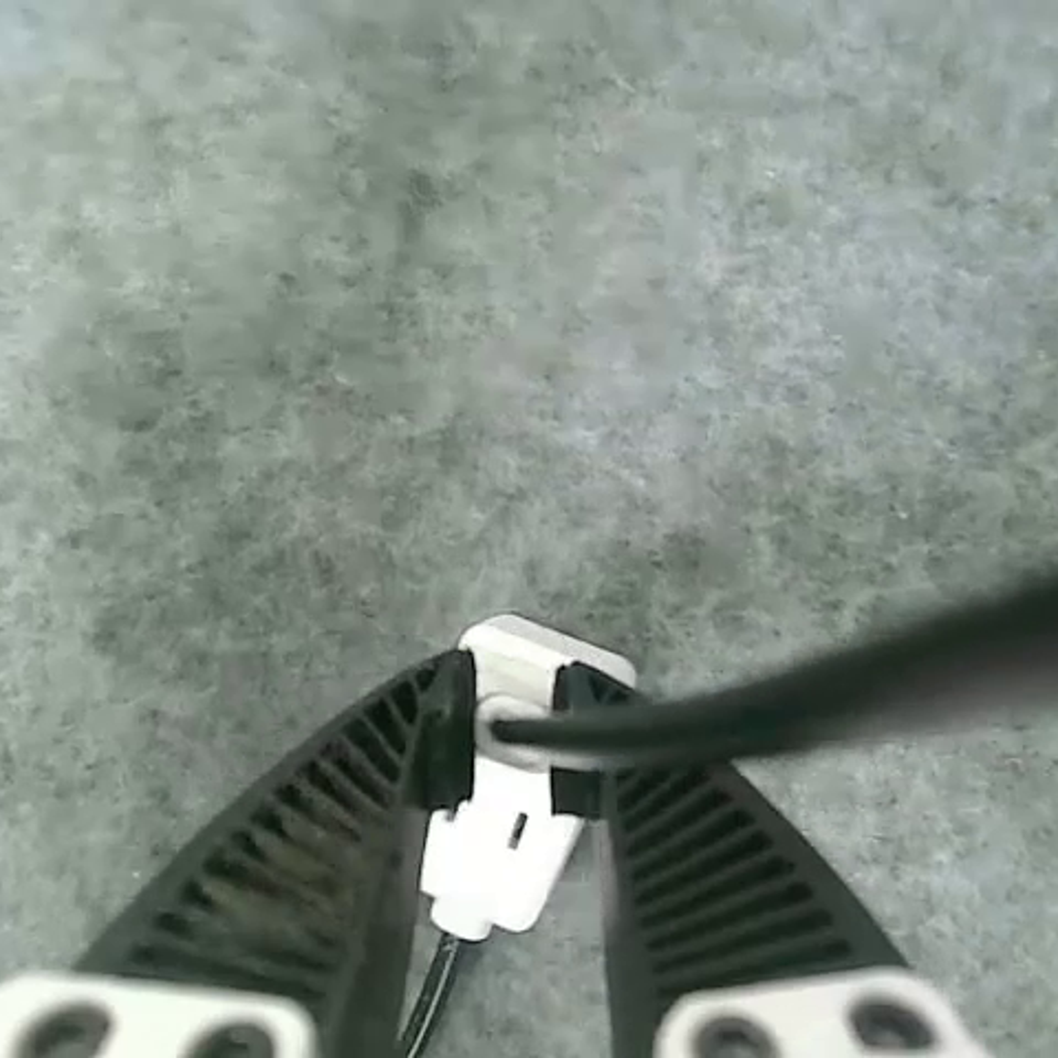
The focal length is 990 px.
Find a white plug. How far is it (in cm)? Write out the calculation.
Position in the image: (499, 854)
Edges: (448, 931), (558, 632)
Size in pixels = sqrt((558 - 448)**2 + (931 - 632)**2) = 319 px
Real size ~ 5.8 cm
Distance = focal length * real size / size in pixels = 990 * 5.8 / 319 = 18.0 cm
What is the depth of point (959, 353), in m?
0.177
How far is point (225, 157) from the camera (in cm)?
20.0
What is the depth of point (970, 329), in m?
0.177
